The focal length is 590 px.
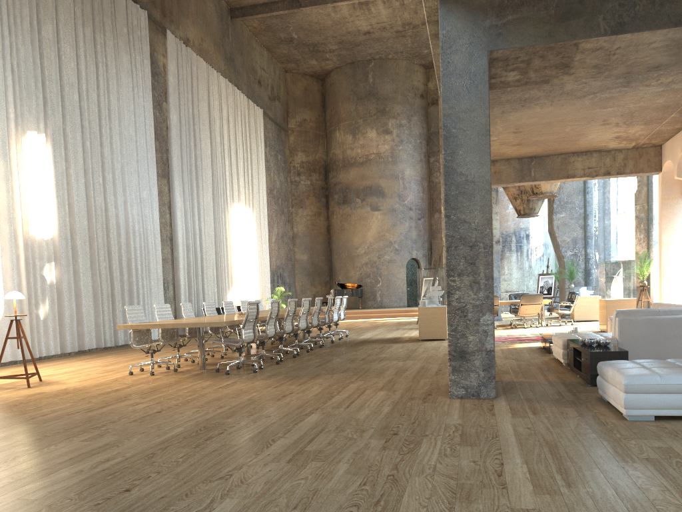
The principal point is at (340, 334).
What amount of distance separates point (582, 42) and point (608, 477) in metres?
4.09

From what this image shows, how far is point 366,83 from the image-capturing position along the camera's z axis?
87.0 feet

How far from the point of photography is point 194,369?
901cm

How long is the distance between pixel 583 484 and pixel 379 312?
72.0 feet

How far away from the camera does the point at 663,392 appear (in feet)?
14.6

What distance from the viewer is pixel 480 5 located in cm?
542

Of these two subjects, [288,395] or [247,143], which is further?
[247,143]

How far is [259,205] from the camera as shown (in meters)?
23.2

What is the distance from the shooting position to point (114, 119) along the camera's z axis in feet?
45.8

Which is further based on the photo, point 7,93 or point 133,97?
point 133,97

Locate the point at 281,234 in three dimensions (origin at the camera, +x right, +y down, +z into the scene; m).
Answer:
(-2.68, -4.54, 26.34)

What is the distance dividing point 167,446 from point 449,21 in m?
4.56

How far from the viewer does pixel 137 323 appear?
8.79 m

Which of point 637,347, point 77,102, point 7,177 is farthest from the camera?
point 77,102

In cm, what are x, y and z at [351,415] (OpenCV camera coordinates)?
(9, 71, 514)

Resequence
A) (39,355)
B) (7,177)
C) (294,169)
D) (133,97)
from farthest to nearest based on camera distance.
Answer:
(294,169) → (133,97) → (39,355) → (7,177)

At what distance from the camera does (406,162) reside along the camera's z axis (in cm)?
2691

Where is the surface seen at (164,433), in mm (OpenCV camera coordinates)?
(-1437, 794, 4756)

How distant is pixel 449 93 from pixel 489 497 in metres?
4.04

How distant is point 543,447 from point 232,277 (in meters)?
17.5

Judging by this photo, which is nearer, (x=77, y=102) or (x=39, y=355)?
(x=39, y=355)

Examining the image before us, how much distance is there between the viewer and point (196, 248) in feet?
58.4

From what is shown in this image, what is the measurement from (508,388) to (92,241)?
10277mm
